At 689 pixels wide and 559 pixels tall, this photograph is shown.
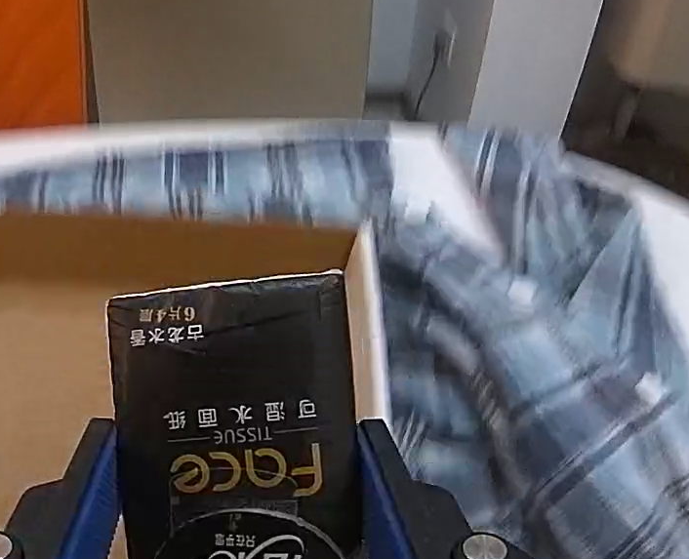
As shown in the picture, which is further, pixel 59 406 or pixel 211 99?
pixel 211 99

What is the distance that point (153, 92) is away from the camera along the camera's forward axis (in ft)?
3.22

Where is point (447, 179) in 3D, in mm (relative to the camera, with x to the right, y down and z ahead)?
(61, -58, 342)

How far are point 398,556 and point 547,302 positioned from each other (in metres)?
0.21

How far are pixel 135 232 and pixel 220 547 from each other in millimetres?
164

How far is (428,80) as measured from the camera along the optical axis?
143.6 centimetres

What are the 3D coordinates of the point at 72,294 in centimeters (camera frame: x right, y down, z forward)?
(-12.1, 0.7, 24.9)

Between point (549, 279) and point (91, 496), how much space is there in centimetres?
24.8

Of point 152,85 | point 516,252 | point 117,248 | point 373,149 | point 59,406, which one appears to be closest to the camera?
point 59,406

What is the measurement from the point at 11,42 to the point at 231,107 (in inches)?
24.15

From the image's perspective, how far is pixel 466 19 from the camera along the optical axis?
45.62 inches

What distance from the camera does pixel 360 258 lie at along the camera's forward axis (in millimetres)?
232

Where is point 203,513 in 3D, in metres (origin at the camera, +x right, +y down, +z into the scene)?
(-0.025, 0.044, 0.104)

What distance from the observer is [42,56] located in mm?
437

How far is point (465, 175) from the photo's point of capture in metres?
0.34

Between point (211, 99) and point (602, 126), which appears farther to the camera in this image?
point (602, 126)

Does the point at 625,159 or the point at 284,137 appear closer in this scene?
the point at 284,137

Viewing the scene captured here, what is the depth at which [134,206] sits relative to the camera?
0.30 metres

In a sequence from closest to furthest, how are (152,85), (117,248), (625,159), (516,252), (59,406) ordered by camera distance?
(59,406)
(117,248)
(516,252)
(152,85)
(625,159)

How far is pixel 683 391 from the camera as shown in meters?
0.24

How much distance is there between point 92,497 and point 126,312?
0.04 meters

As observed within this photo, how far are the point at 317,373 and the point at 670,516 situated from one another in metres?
0.16

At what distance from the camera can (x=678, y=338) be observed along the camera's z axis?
0.27 meters
